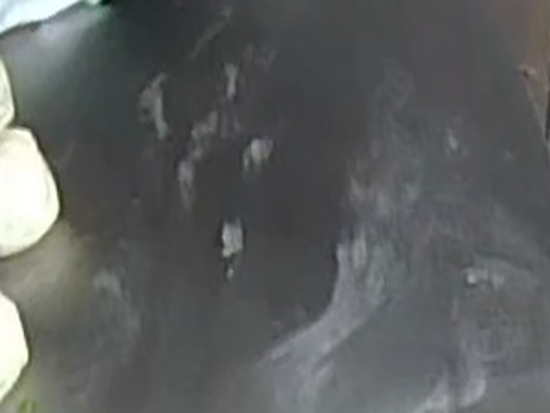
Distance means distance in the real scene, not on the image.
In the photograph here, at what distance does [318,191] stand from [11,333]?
0.674 ft

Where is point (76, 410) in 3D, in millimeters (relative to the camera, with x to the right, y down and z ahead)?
(-102, 105, 652)

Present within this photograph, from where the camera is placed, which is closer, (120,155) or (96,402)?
(96,402)

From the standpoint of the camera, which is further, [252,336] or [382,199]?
[382,199]

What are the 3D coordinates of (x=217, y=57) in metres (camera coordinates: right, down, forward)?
(-0.043, -0.113, 0.963)

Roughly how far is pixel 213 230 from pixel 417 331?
16.2cm

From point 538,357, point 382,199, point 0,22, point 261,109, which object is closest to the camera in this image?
point 538,357

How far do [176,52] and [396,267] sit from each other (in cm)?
36.1

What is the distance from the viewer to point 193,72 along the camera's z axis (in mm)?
974

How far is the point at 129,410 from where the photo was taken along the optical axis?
0.64m

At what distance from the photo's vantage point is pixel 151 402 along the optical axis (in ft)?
2.08

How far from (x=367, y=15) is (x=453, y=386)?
40.2 centimetres

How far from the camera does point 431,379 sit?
631 millimetres

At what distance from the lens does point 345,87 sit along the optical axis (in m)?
0.88

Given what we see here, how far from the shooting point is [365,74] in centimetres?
89.1

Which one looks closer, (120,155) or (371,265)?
(371,265)

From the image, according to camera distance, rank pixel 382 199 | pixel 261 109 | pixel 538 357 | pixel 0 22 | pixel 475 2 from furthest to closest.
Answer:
pixel 475 2 > pixel 0 22 > pixel 261 109 > pixel 382 199 > pixel 538 357

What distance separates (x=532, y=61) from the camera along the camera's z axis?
129.7 cm

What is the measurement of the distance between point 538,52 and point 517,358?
0.70 m

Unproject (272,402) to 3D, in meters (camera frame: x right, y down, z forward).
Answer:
(-0.001, 0.100, 0.636)

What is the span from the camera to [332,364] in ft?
2.12

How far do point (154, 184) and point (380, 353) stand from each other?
22.0cm

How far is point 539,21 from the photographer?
125.9 cm
